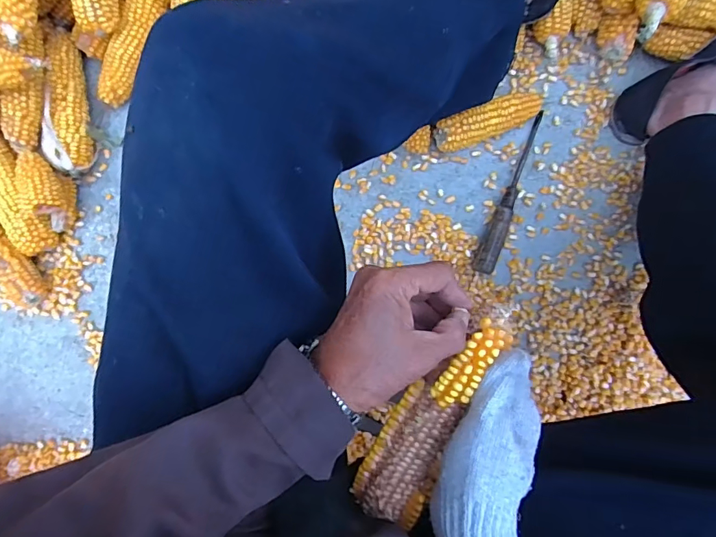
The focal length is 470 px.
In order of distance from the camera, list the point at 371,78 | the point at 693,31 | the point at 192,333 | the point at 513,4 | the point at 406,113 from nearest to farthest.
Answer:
the point at 192,333
the point at 371,78
the point at 406,113
the point at 513,4
the point at 693,31

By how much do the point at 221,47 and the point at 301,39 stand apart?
0.052m

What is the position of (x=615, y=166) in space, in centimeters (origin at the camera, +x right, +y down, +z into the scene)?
(33.8, -13.4, 61.1)

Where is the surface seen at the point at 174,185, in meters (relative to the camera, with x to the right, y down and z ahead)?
(-0.101, -0.045, 0.255)

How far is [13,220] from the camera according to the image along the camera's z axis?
0.594m

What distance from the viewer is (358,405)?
10.51 inches

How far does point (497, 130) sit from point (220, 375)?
487 millimetres

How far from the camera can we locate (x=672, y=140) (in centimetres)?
51.9

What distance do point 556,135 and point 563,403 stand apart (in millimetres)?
352

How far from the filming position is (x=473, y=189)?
0.628m

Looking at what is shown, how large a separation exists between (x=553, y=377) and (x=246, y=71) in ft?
1.782

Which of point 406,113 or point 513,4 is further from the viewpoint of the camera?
point 513,4

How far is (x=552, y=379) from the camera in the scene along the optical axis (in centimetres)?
61.6

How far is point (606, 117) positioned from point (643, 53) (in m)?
0.096

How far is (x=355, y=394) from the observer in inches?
10.43

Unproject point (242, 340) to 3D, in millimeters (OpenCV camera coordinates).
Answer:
(-70, 43, 282)

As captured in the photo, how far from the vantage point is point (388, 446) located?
330 mm

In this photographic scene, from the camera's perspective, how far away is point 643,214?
0.542 metres

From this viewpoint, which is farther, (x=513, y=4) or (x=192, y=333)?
(x=513, y=4)

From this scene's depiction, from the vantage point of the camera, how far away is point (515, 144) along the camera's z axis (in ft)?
2.035

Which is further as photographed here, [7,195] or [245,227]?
[7,195]

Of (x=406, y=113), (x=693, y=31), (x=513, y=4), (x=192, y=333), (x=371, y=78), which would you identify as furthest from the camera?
(x=693, y=31)

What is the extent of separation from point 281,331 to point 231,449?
77 millimetres
